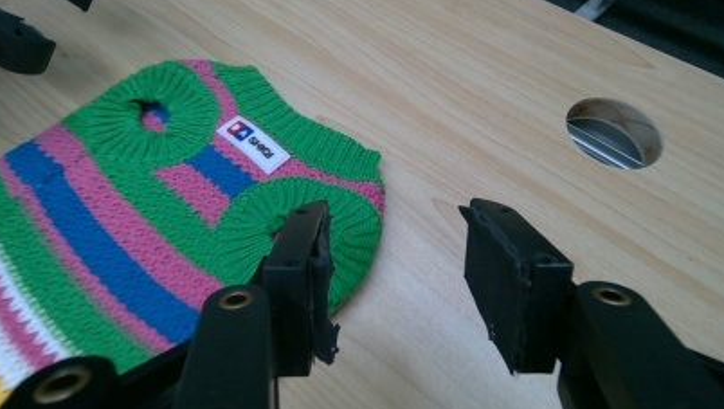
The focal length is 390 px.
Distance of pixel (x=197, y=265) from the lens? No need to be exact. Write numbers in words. One hundred fifty-eight millimetres.
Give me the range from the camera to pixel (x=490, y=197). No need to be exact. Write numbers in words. One hundred eighty-five millimetres.
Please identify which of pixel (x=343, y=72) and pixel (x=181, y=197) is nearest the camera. Pixel (x=181, y=197).
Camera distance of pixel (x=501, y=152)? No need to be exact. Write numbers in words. Two hundred millimetres.
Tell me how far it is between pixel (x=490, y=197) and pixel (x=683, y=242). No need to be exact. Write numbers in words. Eighty-seven millimetres.
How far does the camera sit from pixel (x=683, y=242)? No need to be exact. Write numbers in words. One hundred seventy-five millimetres.
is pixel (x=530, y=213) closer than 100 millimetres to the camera No.
